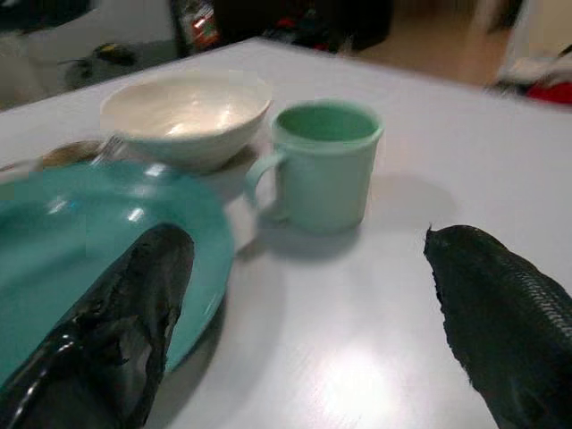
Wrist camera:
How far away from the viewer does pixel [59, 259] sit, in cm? 26.6 centimetres
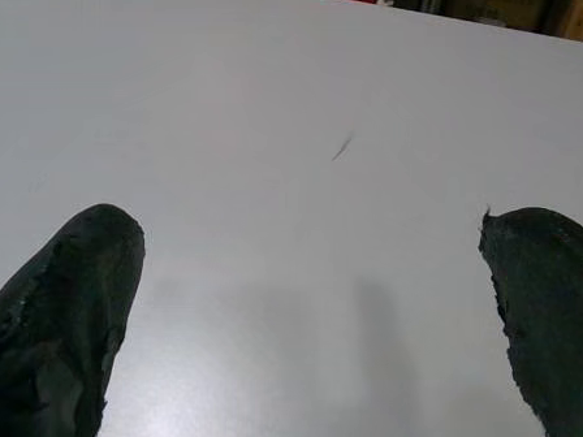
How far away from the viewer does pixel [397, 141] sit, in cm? 32.3 centimetres
